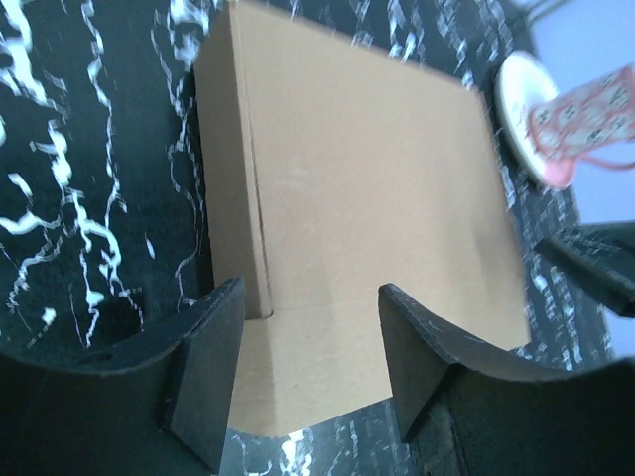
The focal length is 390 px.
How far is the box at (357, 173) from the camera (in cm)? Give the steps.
Physical span: about 23.3 cm
Endpoints: (344, 38), (381, 399)
Apparent span = sqrt((381 - 344)^2 + (399 - 38)^2) = 363 px
Depth = focal length * physical span / apparent span = 390 * 23.3 / 363 = 25.0 cm
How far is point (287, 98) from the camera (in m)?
0.223
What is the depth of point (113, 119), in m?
0.226
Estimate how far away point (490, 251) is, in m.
0.321
